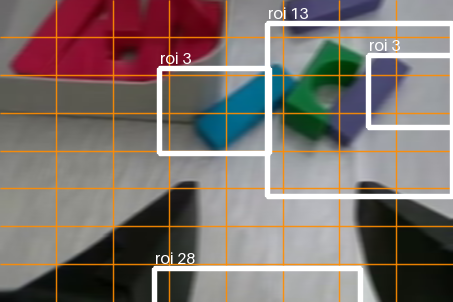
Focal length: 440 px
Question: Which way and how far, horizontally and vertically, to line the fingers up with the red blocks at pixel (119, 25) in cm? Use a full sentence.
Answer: Lining up the fingers on the red blocks at pixel (119, 25) means moving them 9.2 centimeters left and 1.7 centimeters up.

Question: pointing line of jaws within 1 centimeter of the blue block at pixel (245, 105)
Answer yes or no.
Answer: No

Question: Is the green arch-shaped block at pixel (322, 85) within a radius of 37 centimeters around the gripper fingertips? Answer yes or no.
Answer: Yes

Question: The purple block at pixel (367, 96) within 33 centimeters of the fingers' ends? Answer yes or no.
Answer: Yes

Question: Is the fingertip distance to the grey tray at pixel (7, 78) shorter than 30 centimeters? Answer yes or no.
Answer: Yes

